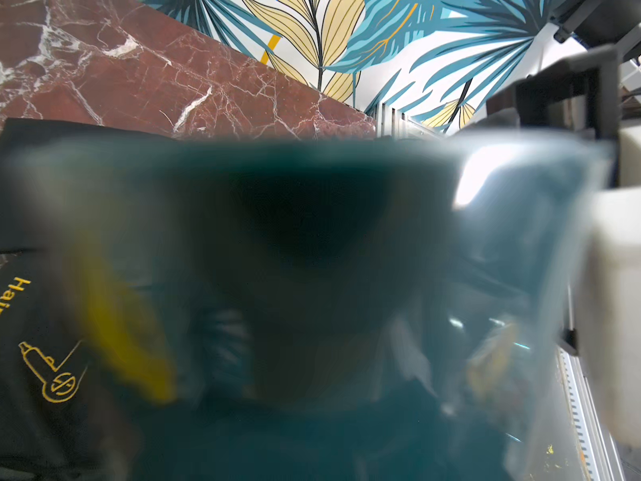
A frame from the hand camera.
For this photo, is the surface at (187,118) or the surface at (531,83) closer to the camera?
surface at (531,83)
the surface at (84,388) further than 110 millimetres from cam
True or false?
True
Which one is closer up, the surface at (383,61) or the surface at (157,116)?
surface at (157,116)
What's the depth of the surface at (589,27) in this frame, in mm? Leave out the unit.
277
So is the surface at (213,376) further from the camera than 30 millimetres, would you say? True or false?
True
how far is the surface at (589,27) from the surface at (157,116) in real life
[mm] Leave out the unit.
577
